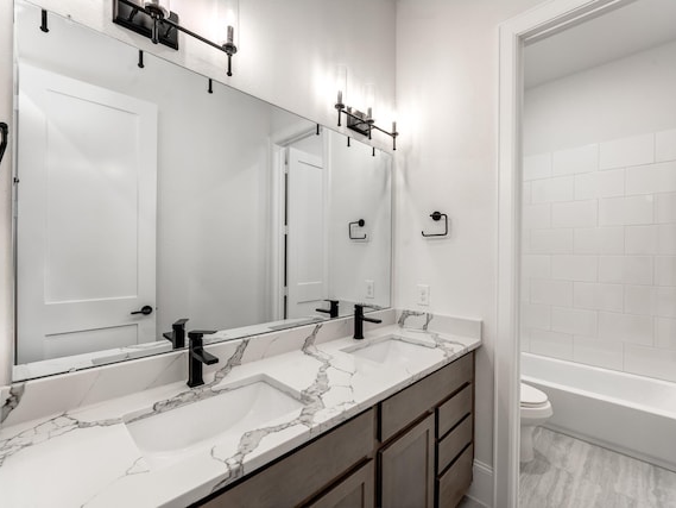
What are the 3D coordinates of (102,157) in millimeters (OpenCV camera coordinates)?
(-686, -281, 985)

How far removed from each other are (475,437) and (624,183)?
2.12m

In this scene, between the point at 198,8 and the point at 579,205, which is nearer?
the point at 198,8

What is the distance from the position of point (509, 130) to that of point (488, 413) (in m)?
1.36

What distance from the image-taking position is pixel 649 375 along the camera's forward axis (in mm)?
2239

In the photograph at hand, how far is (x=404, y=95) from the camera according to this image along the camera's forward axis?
1961 millimetres

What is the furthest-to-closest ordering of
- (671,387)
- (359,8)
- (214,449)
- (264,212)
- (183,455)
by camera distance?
1. (671,387)
2. (359,8)
3. (264,212)
4. (183,455)
5. (214,449)

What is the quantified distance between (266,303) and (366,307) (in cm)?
63

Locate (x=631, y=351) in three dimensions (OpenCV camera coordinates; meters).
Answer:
(2.10, 0.70, 2.31)

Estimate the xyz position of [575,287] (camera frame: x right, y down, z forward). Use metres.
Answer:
(1.88, 0.26, 2.57)

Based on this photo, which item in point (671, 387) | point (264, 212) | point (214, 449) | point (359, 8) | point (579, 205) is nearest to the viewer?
point (214, 449)

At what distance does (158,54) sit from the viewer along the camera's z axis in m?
1.09

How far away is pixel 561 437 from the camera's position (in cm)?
221

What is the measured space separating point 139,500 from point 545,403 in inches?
83.7

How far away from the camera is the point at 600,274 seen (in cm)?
245

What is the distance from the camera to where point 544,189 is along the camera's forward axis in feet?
9.05

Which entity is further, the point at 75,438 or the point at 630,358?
the point at 630,358

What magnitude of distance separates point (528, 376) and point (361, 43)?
2660 mm

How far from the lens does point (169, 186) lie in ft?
3.71

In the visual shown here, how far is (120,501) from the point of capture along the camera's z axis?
0.55 m

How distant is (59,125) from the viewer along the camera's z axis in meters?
0.91

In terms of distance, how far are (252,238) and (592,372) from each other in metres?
2.69

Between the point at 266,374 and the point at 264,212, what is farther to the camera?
the point at 264,212
